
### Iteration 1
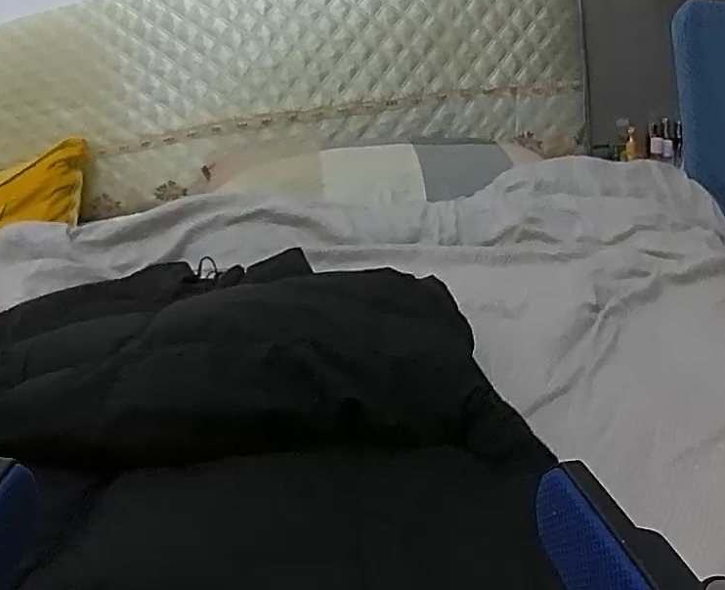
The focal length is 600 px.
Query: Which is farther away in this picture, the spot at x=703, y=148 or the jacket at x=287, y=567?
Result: That's the spot at x=703, y=148.
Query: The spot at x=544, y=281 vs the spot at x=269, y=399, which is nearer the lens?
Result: Pretty sure it's the spot at x=269, y=399.
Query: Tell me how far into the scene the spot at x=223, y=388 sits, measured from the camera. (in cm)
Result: About 37.2 cm.
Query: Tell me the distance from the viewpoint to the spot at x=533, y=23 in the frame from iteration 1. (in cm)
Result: I'd say 120.6 cm.

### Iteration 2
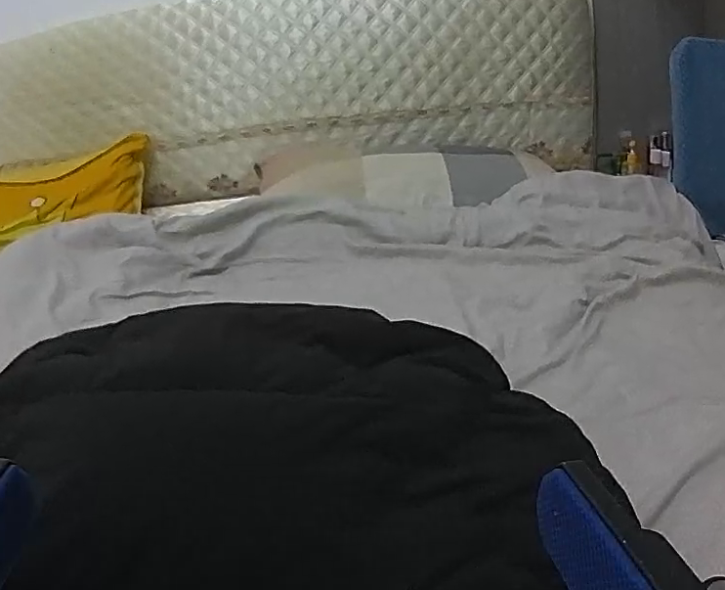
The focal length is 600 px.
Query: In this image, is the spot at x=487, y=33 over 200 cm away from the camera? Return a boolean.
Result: False
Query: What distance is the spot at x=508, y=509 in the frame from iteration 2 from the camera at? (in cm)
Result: About 32.6 cm.
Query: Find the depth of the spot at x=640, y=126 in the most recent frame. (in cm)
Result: I'd say 147.7 cm.
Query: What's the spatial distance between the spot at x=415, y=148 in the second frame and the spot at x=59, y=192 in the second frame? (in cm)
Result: 85.9 cm or so.
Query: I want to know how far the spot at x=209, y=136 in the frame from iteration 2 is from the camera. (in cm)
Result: It's roughly 141.7 cm from the lens.
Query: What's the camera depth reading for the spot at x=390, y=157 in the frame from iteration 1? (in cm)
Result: 103.7 cm.
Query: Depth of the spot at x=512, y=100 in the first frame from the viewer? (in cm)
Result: The camera is 126.4 cm from the spot at x=512, y=100 in the first frame.
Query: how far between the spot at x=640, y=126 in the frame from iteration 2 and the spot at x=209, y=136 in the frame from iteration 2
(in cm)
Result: About 114.4 cm, straight-line.
